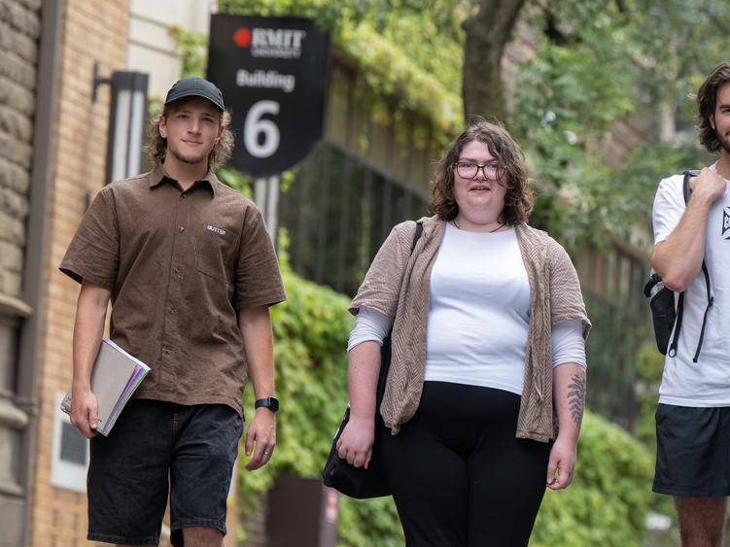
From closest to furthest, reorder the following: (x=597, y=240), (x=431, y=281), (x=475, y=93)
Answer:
(x=431, y=281), (x=475, y=93), (x=597, y=240)

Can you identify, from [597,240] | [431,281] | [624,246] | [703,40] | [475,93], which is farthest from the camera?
[624,246]

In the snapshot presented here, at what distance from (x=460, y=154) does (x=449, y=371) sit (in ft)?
2.51

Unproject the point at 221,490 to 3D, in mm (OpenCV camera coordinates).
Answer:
(-481, 726, 7619)

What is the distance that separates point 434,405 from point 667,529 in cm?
3144

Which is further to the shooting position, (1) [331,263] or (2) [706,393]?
(1) [331,263]

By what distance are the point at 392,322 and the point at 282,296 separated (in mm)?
560

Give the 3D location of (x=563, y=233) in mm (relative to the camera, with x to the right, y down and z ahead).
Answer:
(1606, -323, 18366)

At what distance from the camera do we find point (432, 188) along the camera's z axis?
7.66 m

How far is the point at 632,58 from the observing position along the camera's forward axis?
73.4 ft

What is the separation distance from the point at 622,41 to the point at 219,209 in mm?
14972

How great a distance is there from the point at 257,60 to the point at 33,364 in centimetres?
341

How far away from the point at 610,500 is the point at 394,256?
26.9 m

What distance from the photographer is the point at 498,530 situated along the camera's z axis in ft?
23.9

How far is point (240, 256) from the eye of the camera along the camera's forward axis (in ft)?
25.5

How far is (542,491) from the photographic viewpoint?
7465 millimetres

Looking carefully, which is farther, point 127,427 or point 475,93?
point 475,93

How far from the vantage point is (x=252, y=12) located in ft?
67.8

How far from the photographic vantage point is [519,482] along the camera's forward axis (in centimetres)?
729

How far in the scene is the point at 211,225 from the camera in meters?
7.67

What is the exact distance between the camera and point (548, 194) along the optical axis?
57.7 feet

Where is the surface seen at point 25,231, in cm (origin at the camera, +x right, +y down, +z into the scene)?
(-262, -32, 1764)

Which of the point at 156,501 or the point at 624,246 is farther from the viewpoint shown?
the point at 624,246
